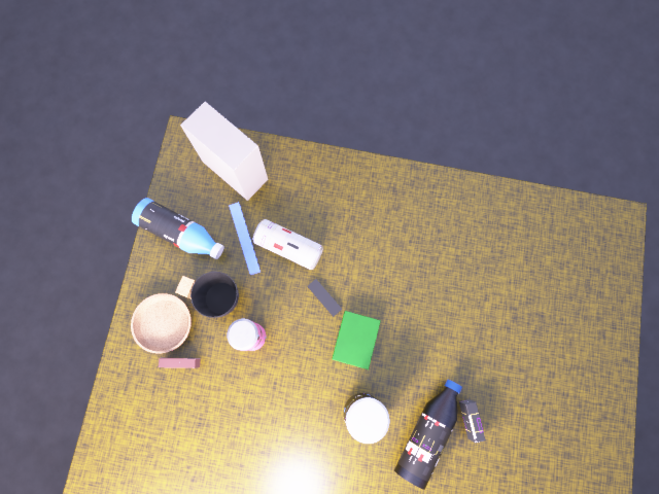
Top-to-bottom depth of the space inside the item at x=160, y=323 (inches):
0.8 inches
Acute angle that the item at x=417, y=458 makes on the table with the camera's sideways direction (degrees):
61 deg
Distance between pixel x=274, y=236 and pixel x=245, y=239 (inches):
2.9 inches
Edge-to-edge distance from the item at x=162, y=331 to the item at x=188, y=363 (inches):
0.3 inches
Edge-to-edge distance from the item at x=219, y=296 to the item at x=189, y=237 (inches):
1.4 inches
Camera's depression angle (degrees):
78 deg
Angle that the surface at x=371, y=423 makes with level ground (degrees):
0 deg
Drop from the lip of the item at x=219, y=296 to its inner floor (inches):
2.7 inches
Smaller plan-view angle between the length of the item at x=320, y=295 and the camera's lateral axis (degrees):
49 deg
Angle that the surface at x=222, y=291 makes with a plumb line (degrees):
90 deg
